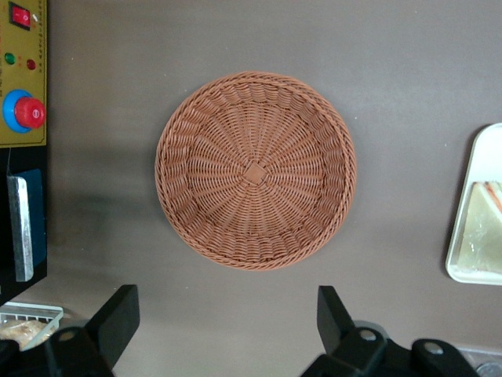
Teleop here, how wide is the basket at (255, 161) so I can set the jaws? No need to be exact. 292 millimeters or so.
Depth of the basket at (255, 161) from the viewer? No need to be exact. Somewhere near 477 millimeters.
